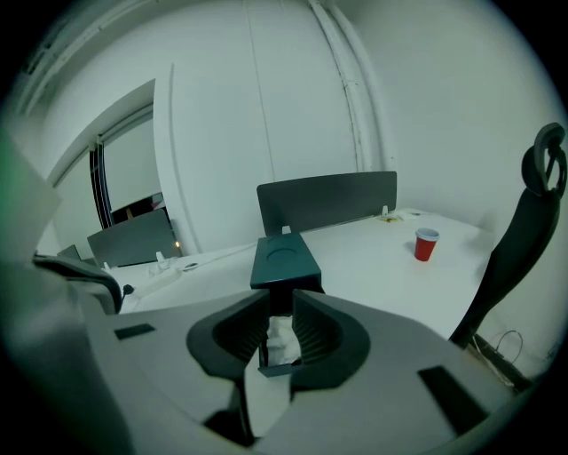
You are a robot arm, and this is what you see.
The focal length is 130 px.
Between point column 162, row 254 and the box at column 284, row 262, the one that comes first in depth is the box at column 284, row 262.
The distance from the camera to point column 244, row 234 is 27.3 inches.
Along the camera's viewing axis, point column 331, row 291 is 11.5 inches out.
From the lens, point column 253, row 208 is about 26.3 inches away.
Weighing point column 234, row 240 against point column 202, row 271 for camera distance, the nearer is point column 202, row 271.
